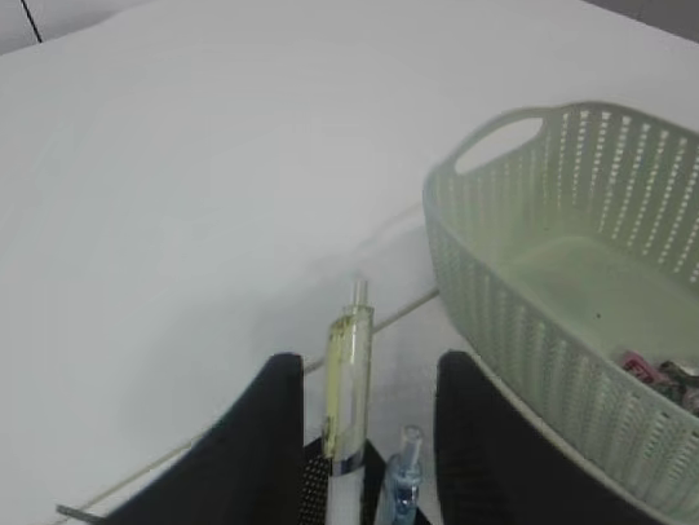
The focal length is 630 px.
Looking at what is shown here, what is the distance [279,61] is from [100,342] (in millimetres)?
370

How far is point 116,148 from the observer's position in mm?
551

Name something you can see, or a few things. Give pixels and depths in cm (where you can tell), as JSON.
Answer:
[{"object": "clear yellowish pen", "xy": [348, 380]}, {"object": "basket", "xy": [552, 329], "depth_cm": 26.4}, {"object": "blue pen", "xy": [398, 472], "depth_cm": 19.3}]

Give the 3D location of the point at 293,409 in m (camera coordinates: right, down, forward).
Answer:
(-0.009, 0.024, 0.104)

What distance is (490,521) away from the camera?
0.080 m

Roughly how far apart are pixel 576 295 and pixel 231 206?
0.254 metres

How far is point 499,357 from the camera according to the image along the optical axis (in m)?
0.324

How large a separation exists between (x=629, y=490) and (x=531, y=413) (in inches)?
2.31

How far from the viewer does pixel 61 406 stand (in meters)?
0.365

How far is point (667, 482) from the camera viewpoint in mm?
263

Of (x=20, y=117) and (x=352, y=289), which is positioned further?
(x=20, y=117)

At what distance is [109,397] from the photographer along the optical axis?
1.199 ft

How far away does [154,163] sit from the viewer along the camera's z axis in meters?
0.531

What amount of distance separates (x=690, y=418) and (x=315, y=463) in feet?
0.429

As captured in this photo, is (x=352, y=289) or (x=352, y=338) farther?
(x=352, y=289)

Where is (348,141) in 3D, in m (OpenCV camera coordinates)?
(-0.001, -0.102, 0.533)

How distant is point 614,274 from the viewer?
1.309 ft

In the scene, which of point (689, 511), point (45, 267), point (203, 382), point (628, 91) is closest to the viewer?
point (689, 511)
